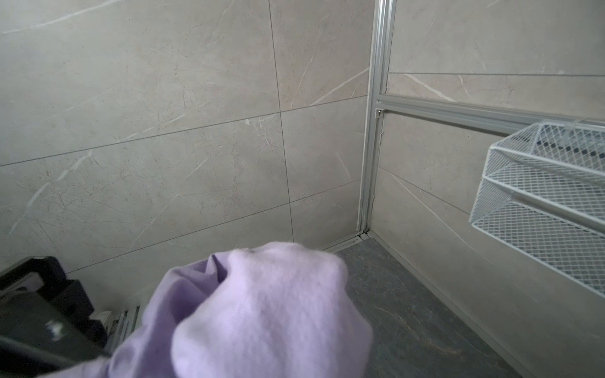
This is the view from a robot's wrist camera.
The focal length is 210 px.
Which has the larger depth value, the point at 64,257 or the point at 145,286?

The point at 145,286.

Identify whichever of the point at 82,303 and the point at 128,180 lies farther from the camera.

The point at 128,180.

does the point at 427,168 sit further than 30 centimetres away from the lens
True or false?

True.

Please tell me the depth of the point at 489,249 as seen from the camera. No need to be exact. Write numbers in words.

Forty-three centimetres.

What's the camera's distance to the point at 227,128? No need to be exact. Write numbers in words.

Fifty centimetres.

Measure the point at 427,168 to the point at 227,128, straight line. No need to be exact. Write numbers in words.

Forty-nine centimetres.

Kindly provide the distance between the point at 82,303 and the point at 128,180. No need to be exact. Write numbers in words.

Forty-one centimetres.

